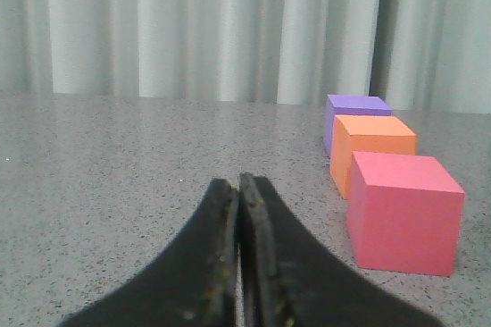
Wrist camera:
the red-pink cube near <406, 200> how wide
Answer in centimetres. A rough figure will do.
7 cm

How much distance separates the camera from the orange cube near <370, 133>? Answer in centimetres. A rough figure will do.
37 cm

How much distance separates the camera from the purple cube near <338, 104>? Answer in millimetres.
474 mm

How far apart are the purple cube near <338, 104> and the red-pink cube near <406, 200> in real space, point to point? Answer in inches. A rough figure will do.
8 in

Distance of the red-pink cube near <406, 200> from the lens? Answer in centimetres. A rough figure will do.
27 cm

